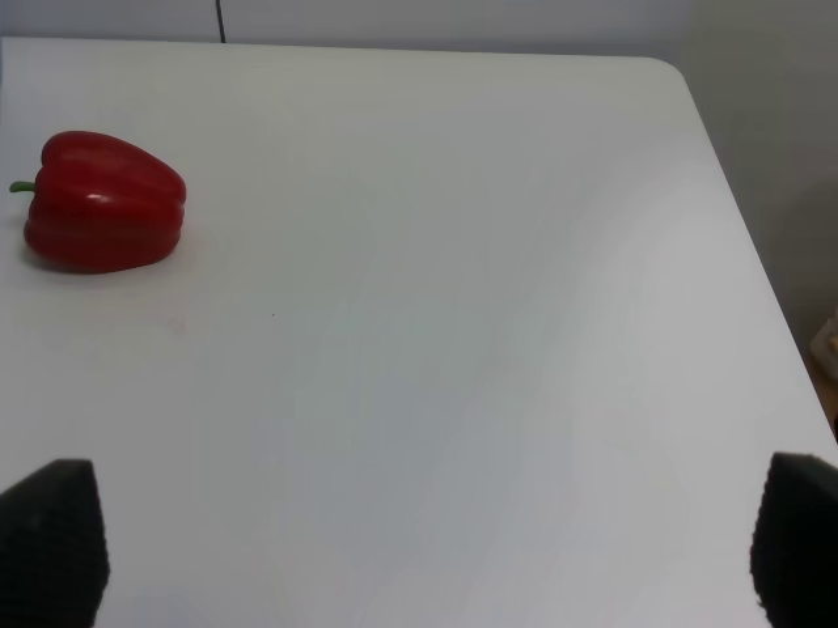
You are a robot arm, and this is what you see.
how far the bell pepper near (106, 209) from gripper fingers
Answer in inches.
about 15.5 in
